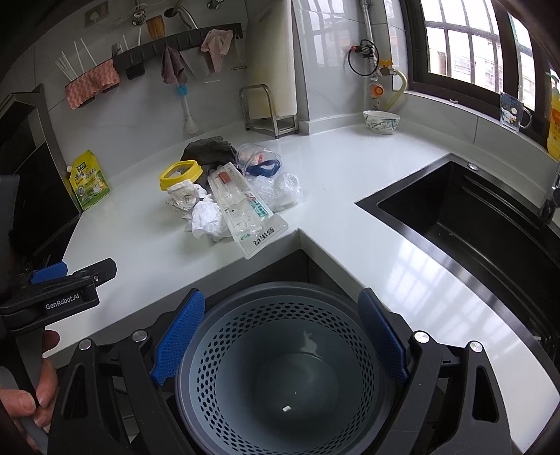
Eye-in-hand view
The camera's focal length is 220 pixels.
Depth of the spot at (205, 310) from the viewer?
28.0 centimetres
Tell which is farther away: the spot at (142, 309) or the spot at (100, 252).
The spot at (100, 252)
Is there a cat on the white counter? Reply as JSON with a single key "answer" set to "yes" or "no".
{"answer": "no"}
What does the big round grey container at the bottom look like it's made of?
Grey plastic
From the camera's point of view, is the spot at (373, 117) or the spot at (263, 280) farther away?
The spot at (373, 117)
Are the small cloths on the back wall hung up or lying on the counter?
They are hung up on the wall rail.
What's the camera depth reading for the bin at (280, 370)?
40.3 centimetres
